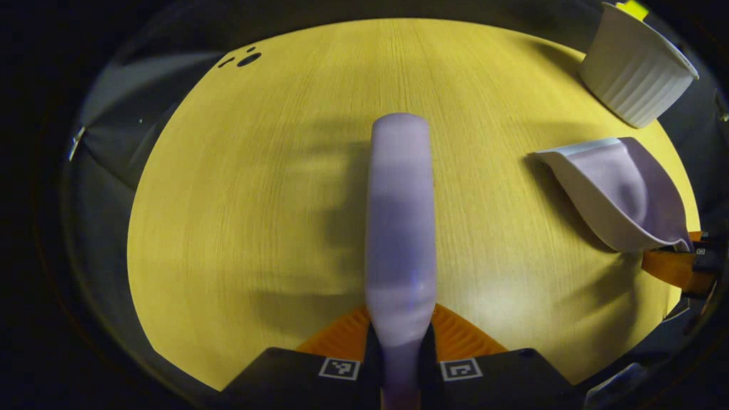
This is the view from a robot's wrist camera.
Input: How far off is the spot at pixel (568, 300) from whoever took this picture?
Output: Looks like 4.5 in.
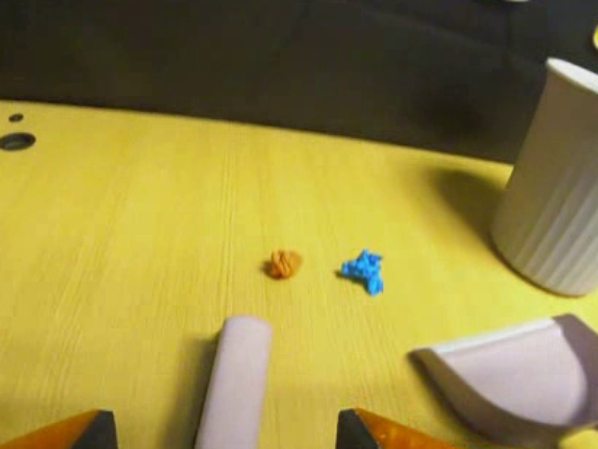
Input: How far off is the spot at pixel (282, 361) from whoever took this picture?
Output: Looks like 14.1 in.
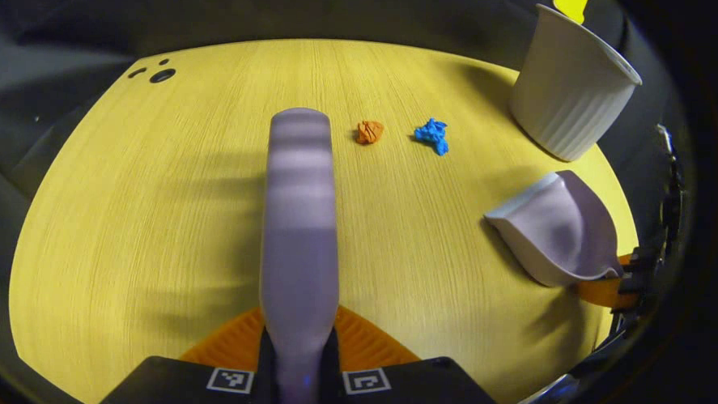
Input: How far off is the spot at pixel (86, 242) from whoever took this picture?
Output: Looks like 6.3 in.
